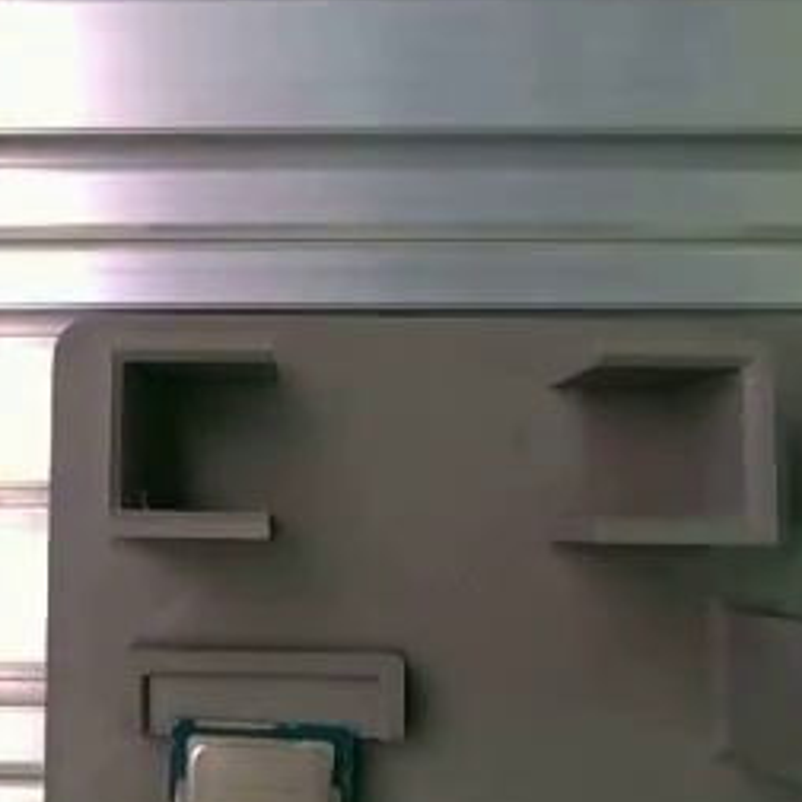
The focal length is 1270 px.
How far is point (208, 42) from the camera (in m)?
0.288
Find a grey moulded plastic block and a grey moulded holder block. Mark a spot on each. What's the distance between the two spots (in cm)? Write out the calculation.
Grey moulded plastic block: at (348, 692), depth ≈ 26.1 cm
Grey moulded holder block: at (676, 421), depth ≈ 26.5 cm
Difference in the image plane ≈ 8.9 cm
Depth difference = 26.5 − 26.1 = 0.4 cm
Distance = √(difference in the image plane² + depth difference²) = √(8.9² + 0.4²) = 8.9 cm
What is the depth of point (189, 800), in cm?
25.7
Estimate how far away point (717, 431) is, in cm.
24.7
